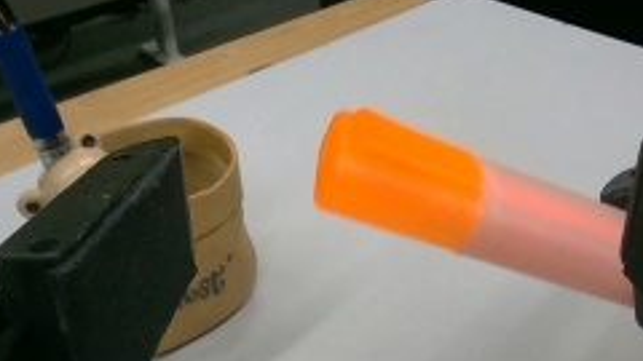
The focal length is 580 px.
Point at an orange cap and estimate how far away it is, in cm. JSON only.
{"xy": [403, 177], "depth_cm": 12.5}
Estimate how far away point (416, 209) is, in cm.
12.7
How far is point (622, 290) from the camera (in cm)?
14.5
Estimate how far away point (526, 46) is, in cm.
51.3
